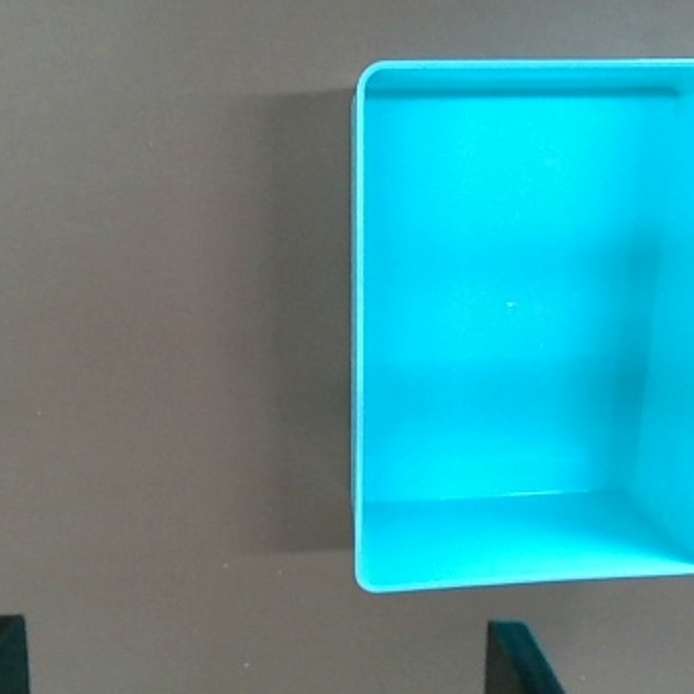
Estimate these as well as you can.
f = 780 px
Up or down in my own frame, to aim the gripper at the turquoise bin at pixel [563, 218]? up
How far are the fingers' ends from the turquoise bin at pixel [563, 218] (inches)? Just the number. 17.7
